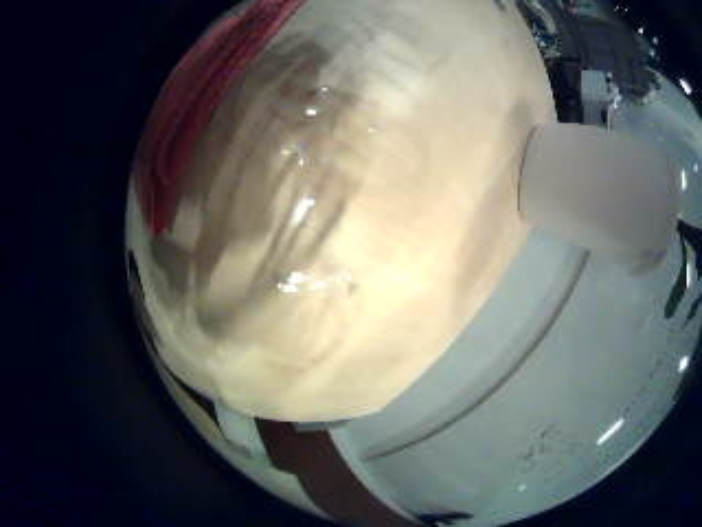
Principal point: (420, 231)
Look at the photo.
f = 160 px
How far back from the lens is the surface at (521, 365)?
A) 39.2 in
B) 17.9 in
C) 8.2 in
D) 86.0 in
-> B
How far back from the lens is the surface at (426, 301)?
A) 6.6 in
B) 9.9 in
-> A
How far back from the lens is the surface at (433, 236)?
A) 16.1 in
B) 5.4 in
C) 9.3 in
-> B
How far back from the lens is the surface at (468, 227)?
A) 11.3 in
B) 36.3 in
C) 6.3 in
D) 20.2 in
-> C
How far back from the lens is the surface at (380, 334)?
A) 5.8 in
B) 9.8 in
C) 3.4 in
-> A
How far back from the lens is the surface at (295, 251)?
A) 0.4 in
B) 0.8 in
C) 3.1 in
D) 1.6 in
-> C
